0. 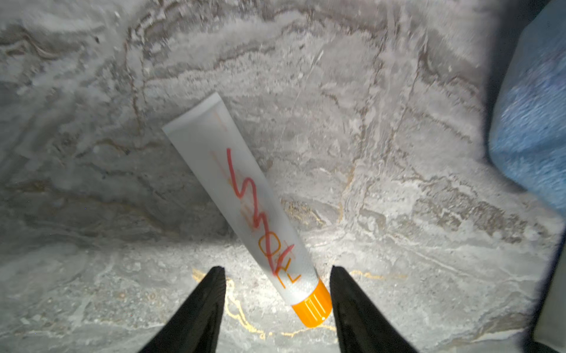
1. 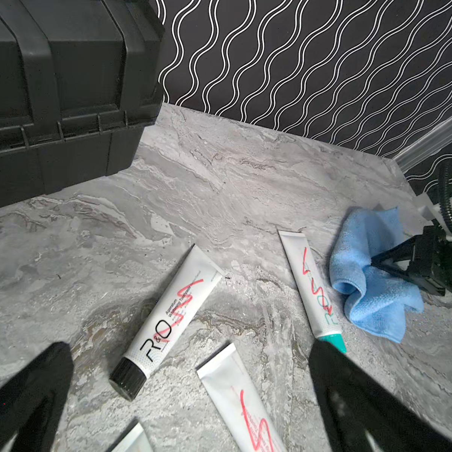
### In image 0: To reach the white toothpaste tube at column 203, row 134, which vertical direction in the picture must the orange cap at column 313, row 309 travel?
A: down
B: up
B

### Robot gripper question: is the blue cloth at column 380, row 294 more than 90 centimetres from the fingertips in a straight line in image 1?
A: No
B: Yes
A

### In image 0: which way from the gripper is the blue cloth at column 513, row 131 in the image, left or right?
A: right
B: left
A

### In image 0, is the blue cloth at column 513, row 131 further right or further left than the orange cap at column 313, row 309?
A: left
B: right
B

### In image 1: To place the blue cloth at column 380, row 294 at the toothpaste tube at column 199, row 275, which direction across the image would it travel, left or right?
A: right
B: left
B

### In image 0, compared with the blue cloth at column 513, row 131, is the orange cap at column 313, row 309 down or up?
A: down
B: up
A

